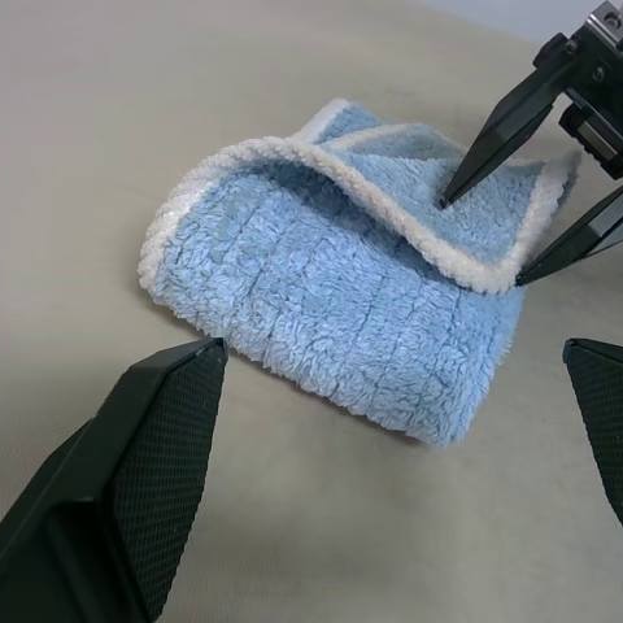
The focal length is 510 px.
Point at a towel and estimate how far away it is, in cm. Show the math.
Pixel: (306, 247)
Endpoints: (186, 178), (520, 306)
Apparent span = sqrt((520 - 186)^2 + (306 - 178)^2) = 358 px
True span ≈ 12.3 cm
Depth = focal length * true span / apparent span = 510 * 12.3 / 358 = 17.5 cm
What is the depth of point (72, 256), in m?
0.165
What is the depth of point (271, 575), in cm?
11.7
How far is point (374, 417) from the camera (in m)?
0.151
